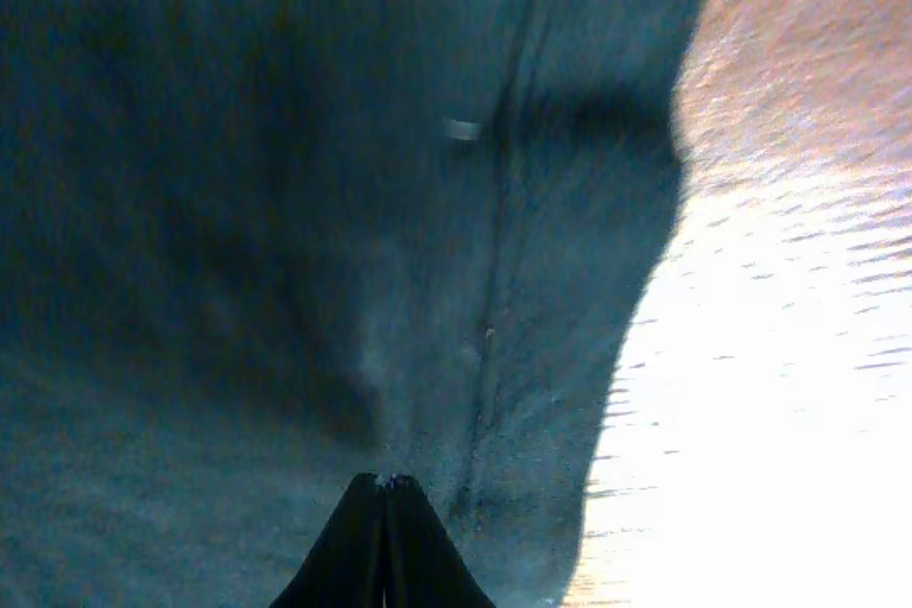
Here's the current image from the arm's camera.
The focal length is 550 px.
<question>Alignment to the garment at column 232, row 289, two components please: lateral and vertical. Use centimetres. Roughly is fine.</question>
<answer>left by 3, up by 3</answer>
<question>How far forward, along the gripper's axis, is the garment from the tips of the jaws? Use centimetres. Roughly is fine.</question>
<answer>2</answer>
